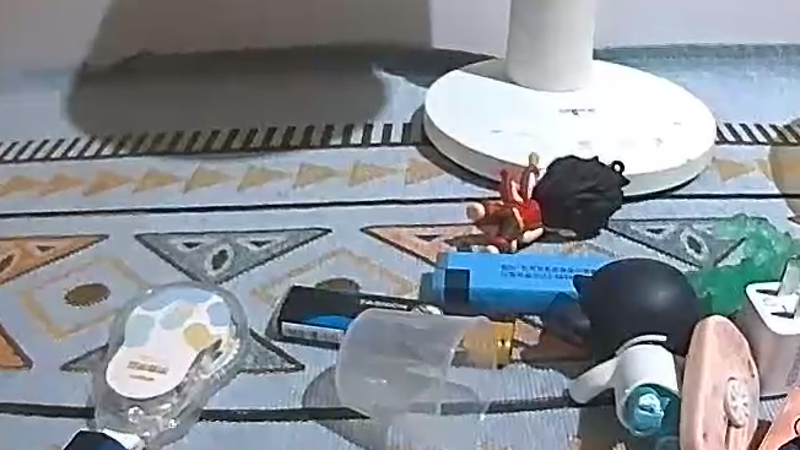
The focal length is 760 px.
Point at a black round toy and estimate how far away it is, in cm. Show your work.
Pixel: (641, 296)
Edges: (582, 311), (700, 302)
Apparent size = sqrt((700 - 582)^2 + (311 - 302)^2) = 118 px
True size: about 3.8 cm
Depth = focal length * true size / apparent size = 760 * 3.8 / 118 = 24.5 cm
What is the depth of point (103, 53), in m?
0.462
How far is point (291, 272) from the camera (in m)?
0.290
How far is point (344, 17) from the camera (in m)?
0.467
